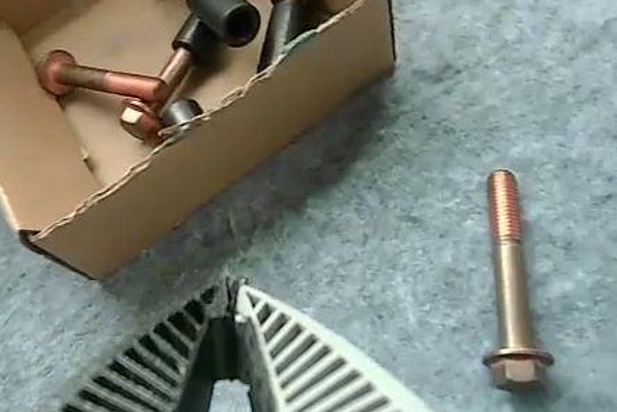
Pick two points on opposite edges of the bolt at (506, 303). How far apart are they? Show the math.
True size: about 6.1 cm
Edges: (488, 212), (524, 386)
Size in the image = sqrt((524 - 488)^2 + (386 - 212)^2) = 178 px
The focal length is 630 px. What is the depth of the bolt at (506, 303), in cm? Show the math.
Depth = focal length * true size / size in the image = 630 * 6.1 / 178 = 21.6 cm
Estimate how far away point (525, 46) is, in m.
0.25
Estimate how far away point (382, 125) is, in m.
0.25
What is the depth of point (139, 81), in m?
0.26
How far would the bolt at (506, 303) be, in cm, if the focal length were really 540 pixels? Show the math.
Depth = focal length * true size / size in the image = 540 * 6.1 / 178 = 18.5 cm
